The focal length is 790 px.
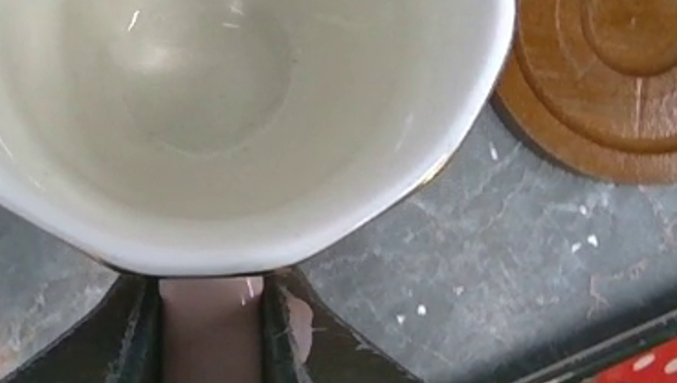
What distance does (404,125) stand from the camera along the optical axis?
114 mm

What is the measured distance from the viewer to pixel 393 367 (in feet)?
0.296

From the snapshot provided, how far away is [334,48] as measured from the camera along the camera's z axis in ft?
0.479

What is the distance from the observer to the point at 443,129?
0.336 feet

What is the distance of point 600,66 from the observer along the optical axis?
0.264 meters

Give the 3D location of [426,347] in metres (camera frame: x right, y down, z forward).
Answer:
(0.027, 0.050, 0.264)

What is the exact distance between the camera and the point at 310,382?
84 millimetres

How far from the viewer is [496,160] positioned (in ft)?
0.877

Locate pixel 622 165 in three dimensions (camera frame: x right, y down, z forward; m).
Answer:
(0.088, -0.008, 0.265)

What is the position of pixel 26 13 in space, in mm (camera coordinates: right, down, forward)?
(-49, -28, 118)

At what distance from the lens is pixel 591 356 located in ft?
0.854

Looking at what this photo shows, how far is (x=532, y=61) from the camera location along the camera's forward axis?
0.259m

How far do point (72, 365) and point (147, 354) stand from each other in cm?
1.0

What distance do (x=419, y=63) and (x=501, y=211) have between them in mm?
156
